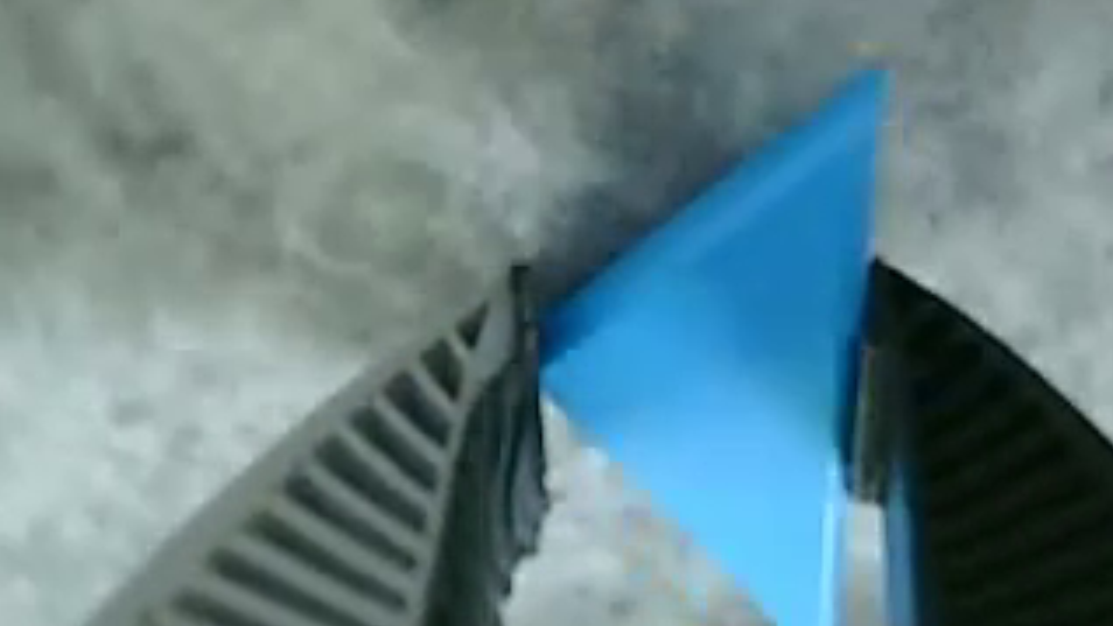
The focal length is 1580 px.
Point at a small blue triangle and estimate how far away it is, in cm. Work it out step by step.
Location: (705, 354)
Opposite edges: (543, 338), (857, 368)
Apparent size = √((857 − 543)² + (368 − 338)²) = 315 px
Real size ≈ 2.4 cm
Distance = focal length × real size / apparent size = 1580 × 2.4 / 315 = 12.0 cm
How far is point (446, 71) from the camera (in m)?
0.111
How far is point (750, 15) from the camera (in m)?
0.114
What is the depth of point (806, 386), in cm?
12.1
